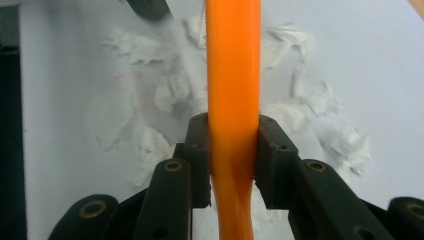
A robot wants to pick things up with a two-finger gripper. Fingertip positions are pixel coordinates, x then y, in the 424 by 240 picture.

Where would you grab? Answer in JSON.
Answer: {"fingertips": [[314, 163], [374, 140]]}

